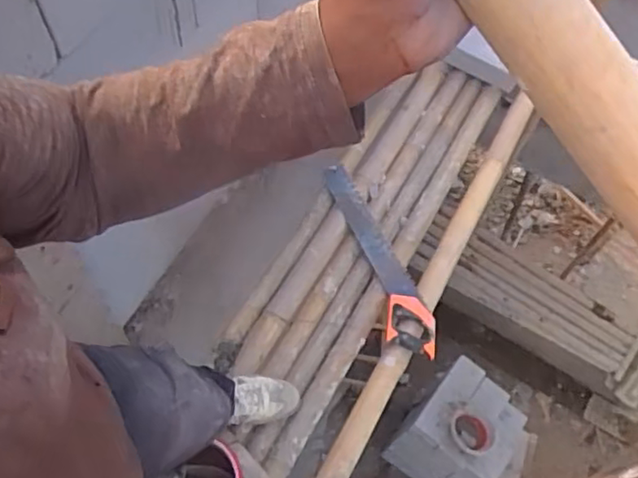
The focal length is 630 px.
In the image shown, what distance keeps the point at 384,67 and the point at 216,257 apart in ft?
4.20

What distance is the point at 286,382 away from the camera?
4.512 ft

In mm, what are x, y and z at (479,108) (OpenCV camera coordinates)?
(456, -371, 1801)

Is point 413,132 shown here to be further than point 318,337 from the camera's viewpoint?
Yes

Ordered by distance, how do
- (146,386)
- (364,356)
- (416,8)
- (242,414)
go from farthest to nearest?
(364,356) > (242,414) > (146,386) > (416,8)

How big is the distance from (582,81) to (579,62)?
0.01 m

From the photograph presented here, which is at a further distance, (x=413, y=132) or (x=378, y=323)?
(x=413, y=132)

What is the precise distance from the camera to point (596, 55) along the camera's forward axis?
0.34 m

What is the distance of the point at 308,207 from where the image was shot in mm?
1588

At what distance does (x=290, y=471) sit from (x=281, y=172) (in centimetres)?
72.1

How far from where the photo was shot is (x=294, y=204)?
5.230 feet

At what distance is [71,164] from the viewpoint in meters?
0.40

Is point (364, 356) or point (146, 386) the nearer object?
point (146, 386)

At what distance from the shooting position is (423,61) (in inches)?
14.27

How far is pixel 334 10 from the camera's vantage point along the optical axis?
34.3cm

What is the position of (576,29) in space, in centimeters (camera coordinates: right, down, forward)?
(13.6, -11.0, 33.4)

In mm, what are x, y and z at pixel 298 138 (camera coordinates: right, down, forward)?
(-13, -63, 395)

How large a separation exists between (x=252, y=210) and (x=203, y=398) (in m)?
0.83

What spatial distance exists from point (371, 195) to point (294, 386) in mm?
524

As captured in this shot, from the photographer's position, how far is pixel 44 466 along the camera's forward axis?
312 millimetres

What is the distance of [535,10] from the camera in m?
0.33

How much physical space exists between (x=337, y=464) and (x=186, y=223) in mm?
679

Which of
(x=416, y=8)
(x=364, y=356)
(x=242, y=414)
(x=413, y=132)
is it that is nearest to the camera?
(x=416, y=8)
